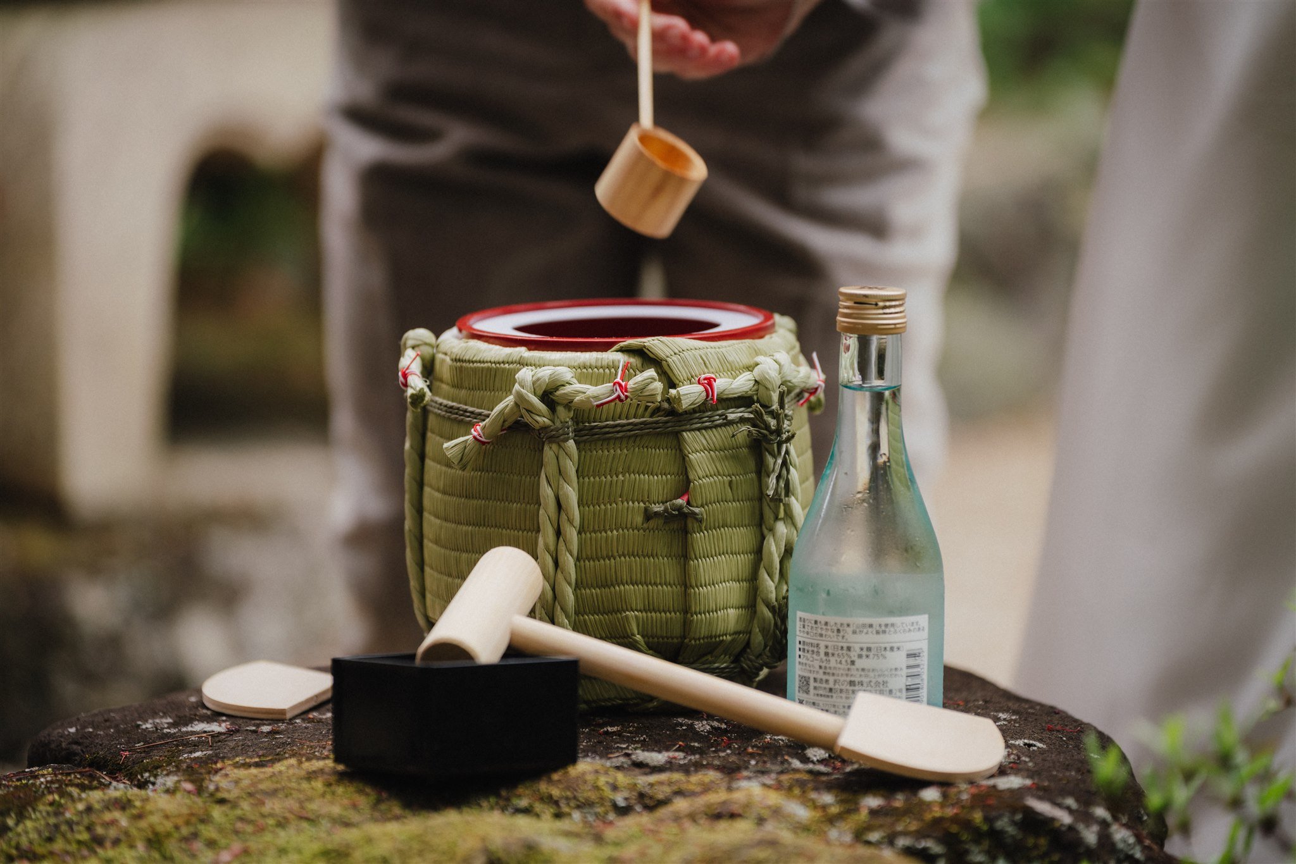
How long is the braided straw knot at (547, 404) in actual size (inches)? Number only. 4.0
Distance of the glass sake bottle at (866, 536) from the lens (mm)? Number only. 845
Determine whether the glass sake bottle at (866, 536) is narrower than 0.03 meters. no
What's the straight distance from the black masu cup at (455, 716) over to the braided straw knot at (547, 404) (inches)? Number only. 6.2
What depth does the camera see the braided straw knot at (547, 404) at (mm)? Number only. 836
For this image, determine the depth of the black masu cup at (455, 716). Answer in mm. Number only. 756
